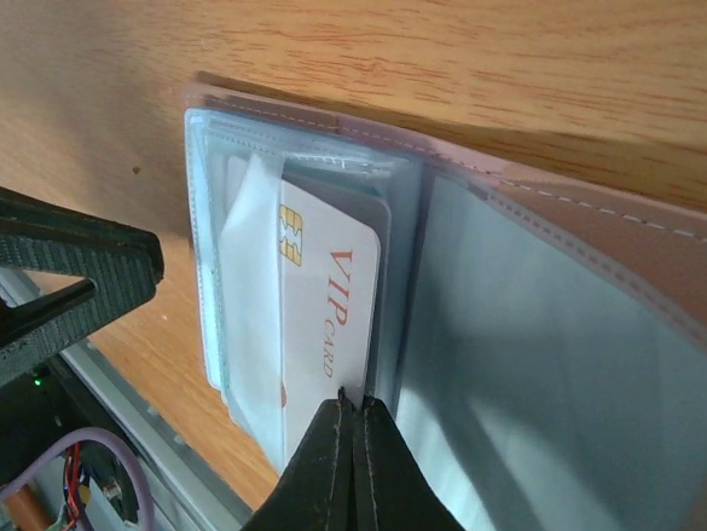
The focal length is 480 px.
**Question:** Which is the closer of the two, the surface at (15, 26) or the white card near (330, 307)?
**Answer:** The white card near (330, 307)

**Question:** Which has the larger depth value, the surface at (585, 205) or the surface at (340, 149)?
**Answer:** The surface at (340, 149)

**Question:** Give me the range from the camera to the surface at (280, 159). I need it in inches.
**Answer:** 4.0 inches

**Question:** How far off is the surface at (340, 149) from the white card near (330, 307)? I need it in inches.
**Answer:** 1.2 inches

